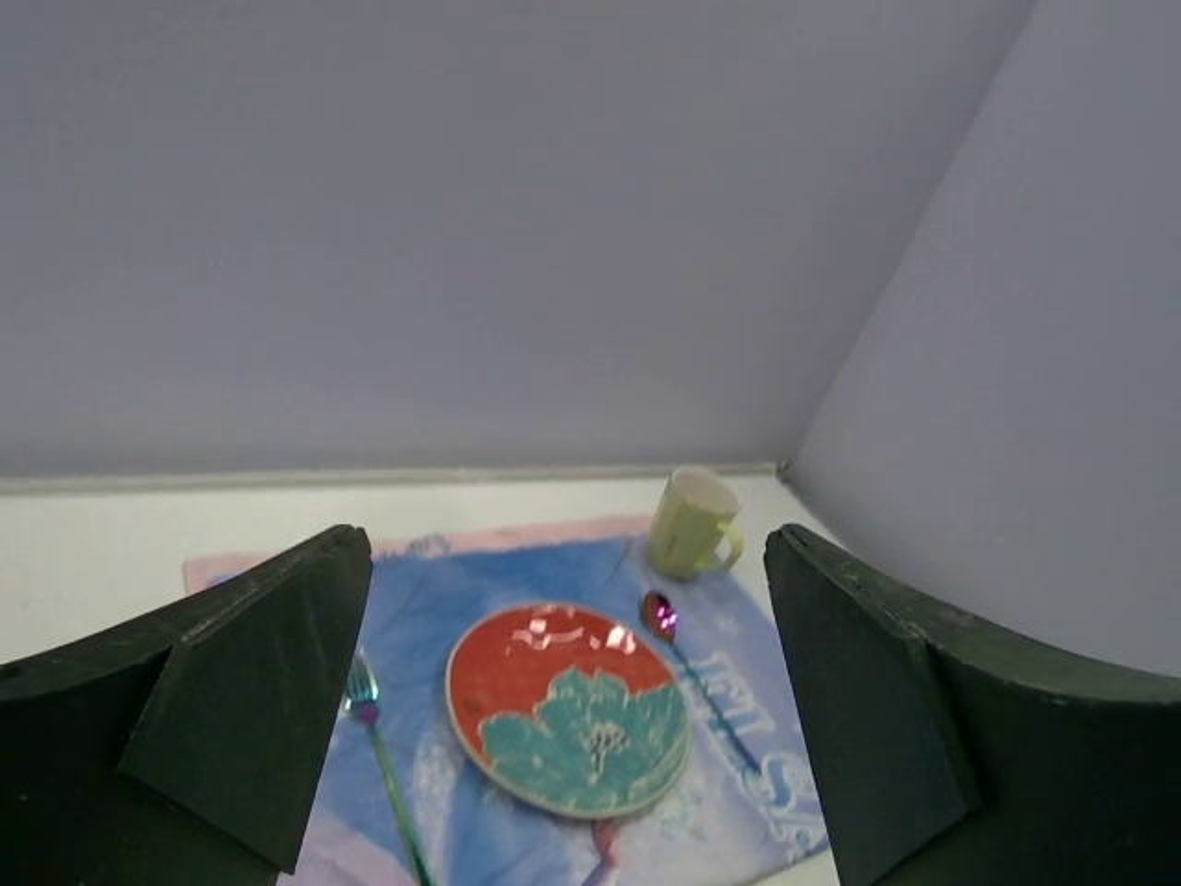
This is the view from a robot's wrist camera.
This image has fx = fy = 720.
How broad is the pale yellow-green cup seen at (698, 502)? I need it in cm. Around 9 cm across.
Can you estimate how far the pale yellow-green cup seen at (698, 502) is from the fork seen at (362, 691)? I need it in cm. Looks like 41 cm.
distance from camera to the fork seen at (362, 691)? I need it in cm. 57 cm from the camera.
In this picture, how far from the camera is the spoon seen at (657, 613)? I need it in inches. It's 29 in away.
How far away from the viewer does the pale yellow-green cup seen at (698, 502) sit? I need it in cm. Maybe 81 cm.
